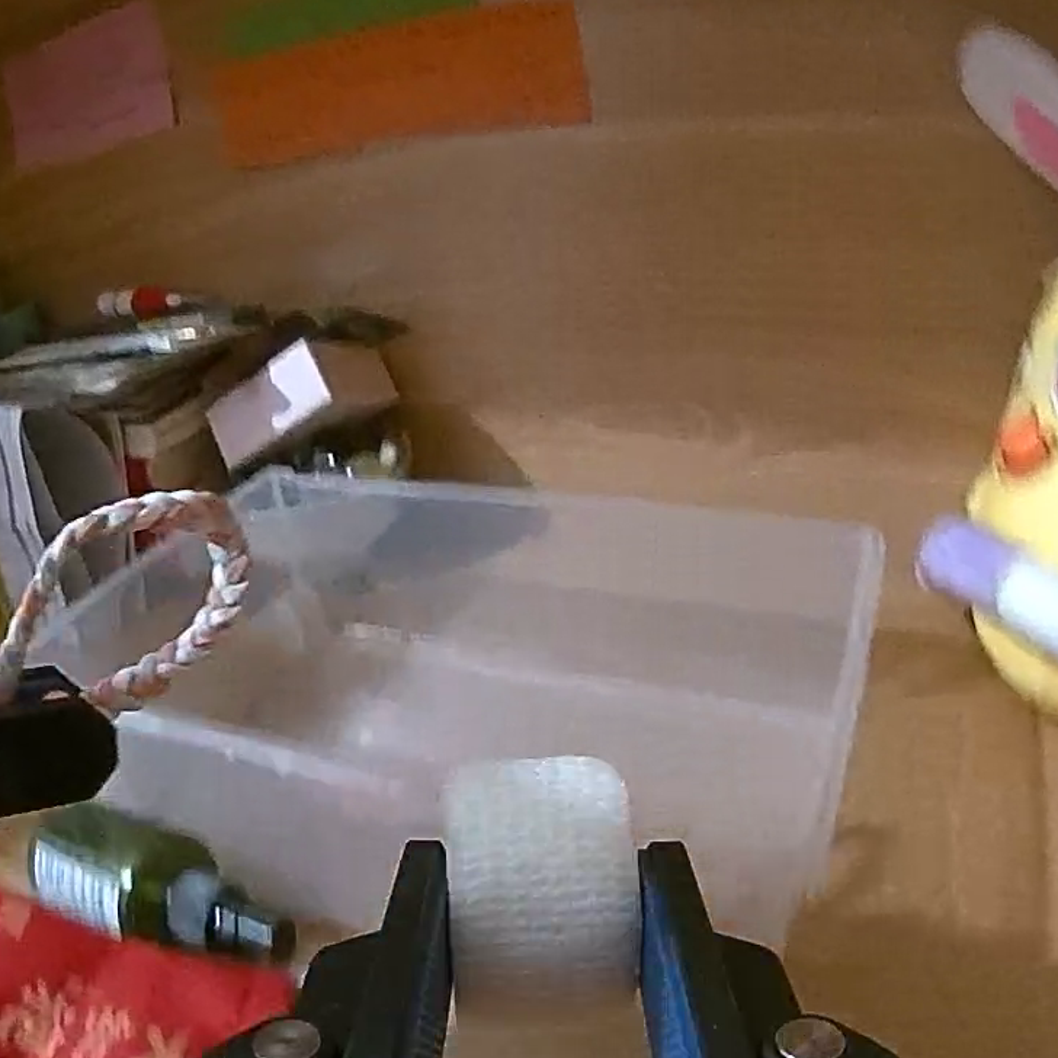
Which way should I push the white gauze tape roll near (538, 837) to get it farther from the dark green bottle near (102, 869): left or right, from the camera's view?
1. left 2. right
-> 2. right
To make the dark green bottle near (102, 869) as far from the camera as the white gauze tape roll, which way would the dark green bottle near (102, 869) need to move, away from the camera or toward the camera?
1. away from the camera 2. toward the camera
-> 2. toward the camera
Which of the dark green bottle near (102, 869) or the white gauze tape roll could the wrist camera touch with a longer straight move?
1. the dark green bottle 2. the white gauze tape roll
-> 1. the dark green bottle
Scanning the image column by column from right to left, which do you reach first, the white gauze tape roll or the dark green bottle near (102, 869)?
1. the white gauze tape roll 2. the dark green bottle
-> 1. the white gauze tape roll
